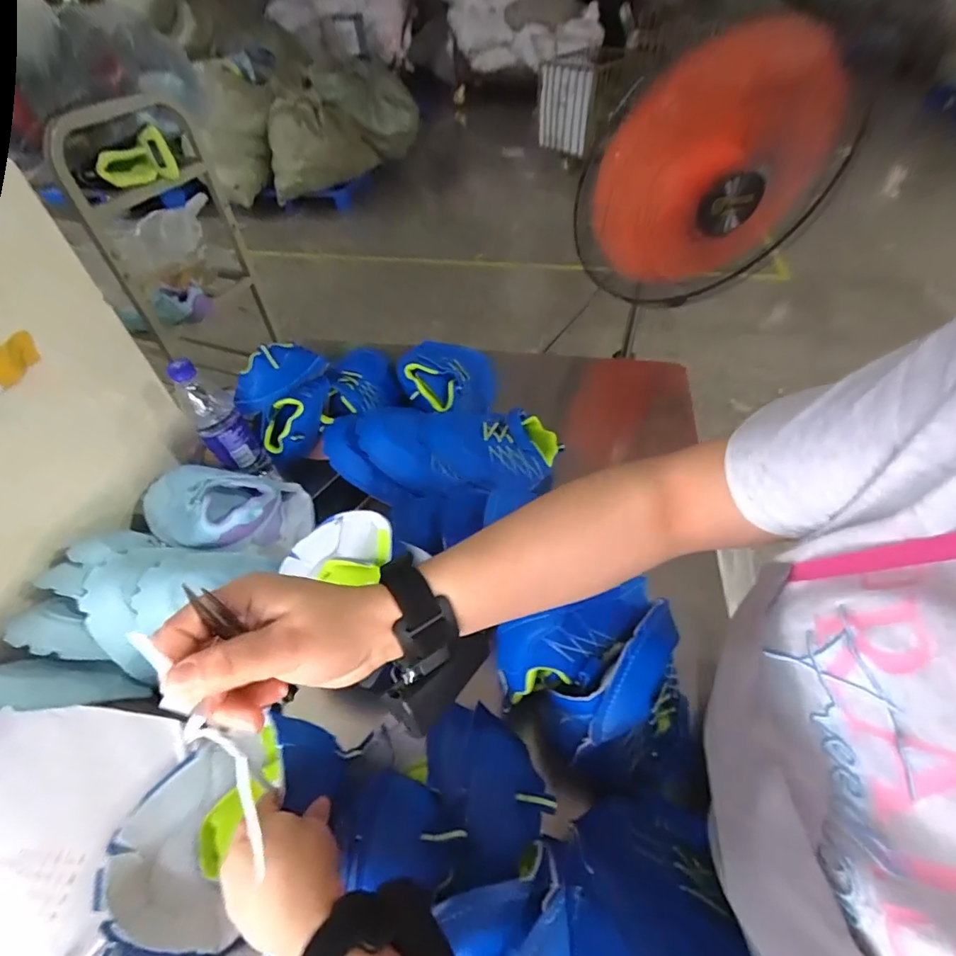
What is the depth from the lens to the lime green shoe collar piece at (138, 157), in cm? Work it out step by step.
Edges: (101, 179), (167, 140)
Actual size across the view ≈ 14.3 cm
Size in the image = sqrt((167 - 101)^2 + (179 - 140)^2) = 77 px
Focal length ≈ 480 px
Distance = focal length * actual size / size in the image = 480 * 14.3 / 77 = 89.1 cm
